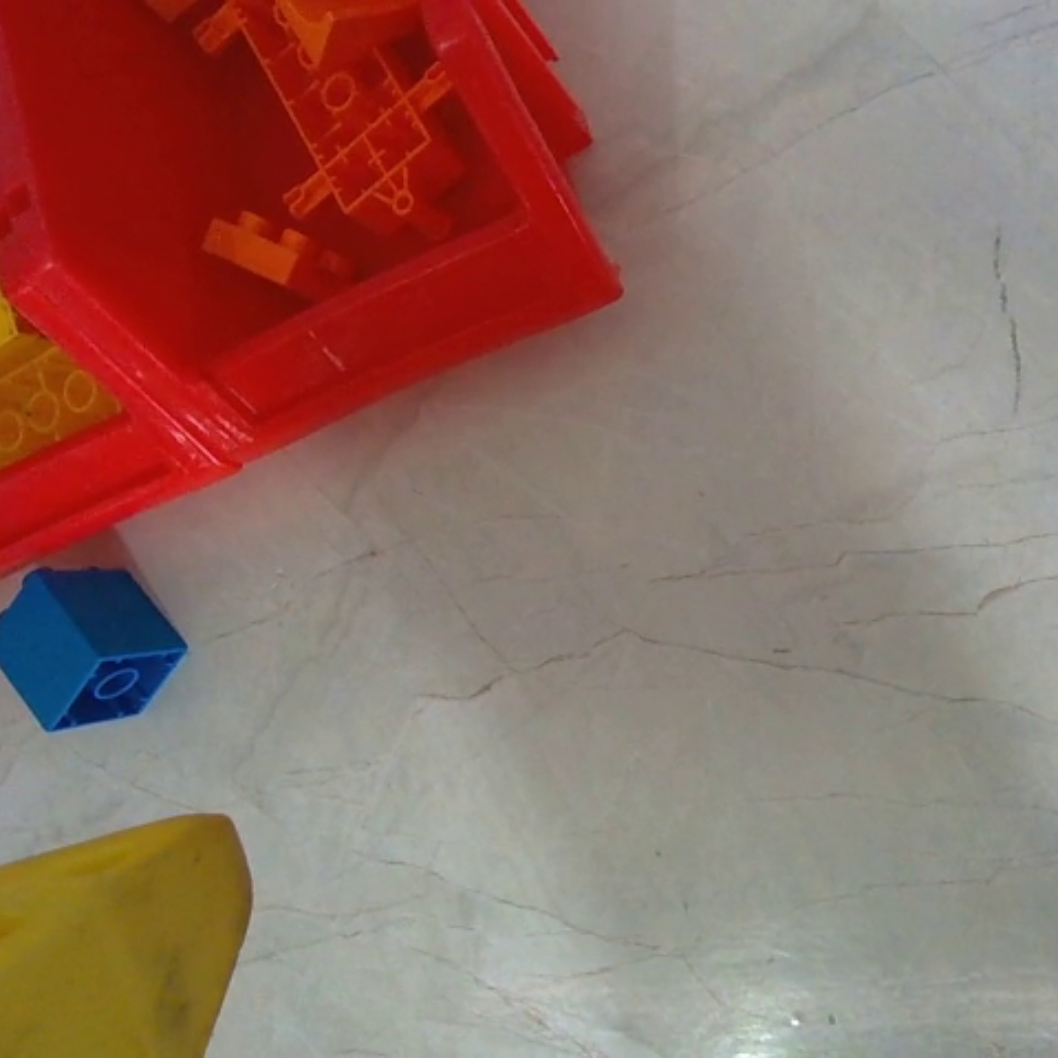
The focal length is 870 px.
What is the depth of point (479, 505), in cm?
24.9
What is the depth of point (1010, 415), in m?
0.206
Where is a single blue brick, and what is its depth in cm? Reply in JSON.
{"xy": [87, 646], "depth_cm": 25.2}
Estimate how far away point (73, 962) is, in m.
0.067
